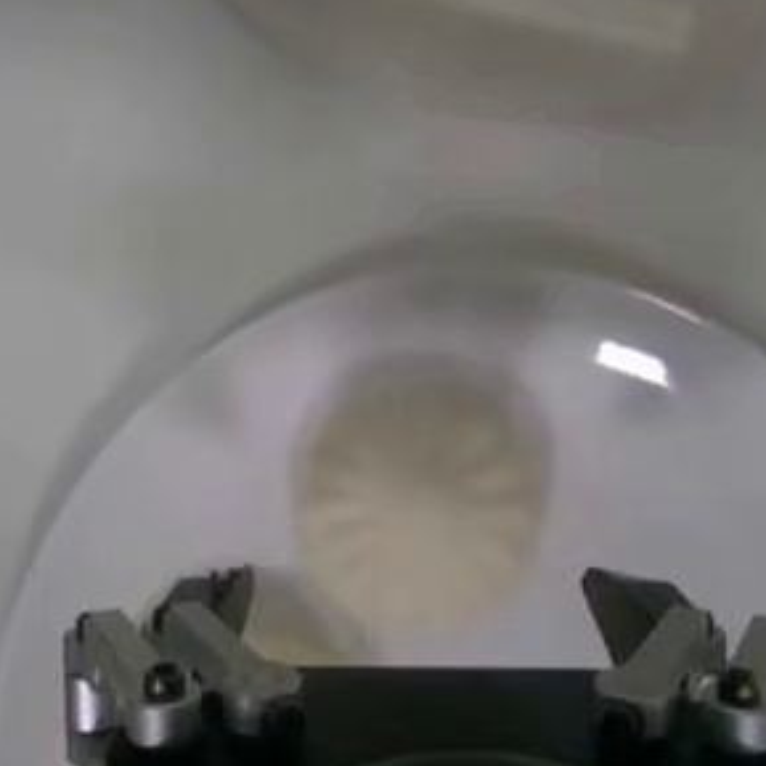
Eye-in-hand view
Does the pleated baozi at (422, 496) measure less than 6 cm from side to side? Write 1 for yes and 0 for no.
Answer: 0
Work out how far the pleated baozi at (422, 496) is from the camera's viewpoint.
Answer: The range from the camera to the pleated baozi at (422, 496) is 11.6 in.
